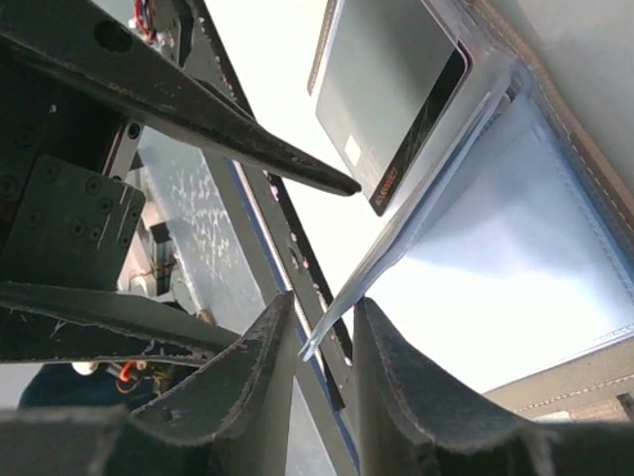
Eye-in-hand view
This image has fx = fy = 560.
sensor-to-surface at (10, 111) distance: 15.0 centimetres
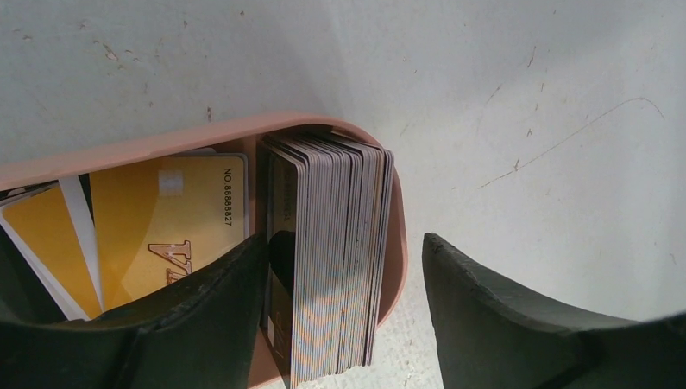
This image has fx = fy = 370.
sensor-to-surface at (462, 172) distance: 20.9 centimetres
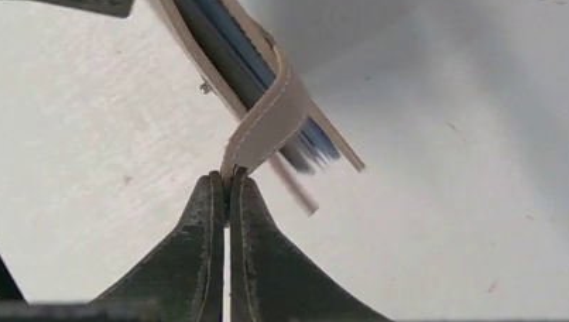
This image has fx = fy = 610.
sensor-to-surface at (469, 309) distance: 27.2 centimetres
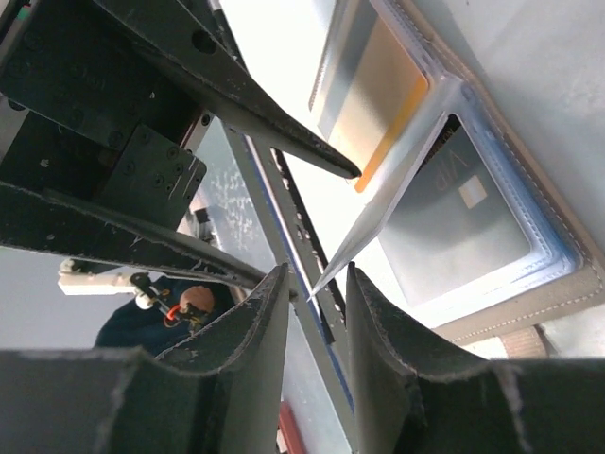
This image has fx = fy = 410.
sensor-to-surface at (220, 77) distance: 15.4 centimetres
